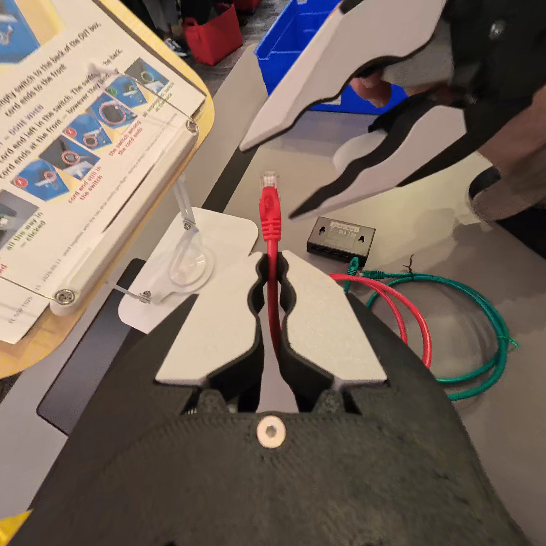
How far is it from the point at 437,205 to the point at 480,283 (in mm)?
126

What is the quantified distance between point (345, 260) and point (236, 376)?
0.921ft

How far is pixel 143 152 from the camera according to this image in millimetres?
215

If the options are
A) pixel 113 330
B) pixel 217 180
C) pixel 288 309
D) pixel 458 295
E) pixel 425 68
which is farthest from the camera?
pixel 217 180

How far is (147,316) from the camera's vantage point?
34.8 centimetres

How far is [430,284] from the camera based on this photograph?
0.298 meters

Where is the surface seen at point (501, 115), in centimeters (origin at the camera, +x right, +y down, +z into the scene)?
(11.7, -8.1, 11.8)

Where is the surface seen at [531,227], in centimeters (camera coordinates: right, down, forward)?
(32.6, -5.8, 28.9)

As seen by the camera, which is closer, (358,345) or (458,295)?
(358,345)

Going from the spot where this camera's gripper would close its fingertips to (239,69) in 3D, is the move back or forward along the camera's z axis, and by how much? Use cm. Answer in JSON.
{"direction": "forward", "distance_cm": 45.9}

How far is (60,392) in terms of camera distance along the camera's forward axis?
32.7 cm

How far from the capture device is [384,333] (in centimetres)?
7.6

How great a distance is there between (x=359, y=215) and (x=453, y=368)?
0.760 ft

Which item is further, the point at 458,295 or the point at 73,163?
the point at 458,295

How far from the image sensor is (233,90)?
0.567 meters

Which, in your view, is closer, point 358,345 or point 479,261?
point 358,345

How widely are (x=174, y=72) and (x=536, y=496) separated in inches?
21.25

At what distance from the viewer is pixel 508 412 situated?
23.4cm

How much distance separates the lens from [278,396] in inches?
10.89

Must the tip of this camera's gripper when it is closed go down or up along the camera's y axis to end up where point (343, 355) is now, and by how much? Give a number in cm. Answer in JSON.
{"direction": "down", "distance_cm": 3.5}

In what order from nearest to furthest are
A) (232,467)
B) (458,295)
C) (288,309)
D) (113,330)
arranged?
(232,467) → (288,309) → (458,295) → (113,330)

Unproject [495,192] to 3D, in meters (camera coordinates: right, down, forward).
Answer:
(0.238, -0.086, 0.244)

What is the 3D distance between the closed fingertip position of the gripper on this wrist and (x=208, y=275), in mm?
233

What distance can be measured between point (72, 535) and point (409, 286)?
0.341 m

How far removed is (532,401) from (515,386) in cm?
1.7

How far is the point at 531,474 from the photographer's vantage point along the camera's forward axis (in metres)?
0.214

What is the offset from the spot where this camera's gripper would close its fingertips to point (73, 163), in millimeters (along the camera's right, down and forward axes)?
(-167, -81, 48)
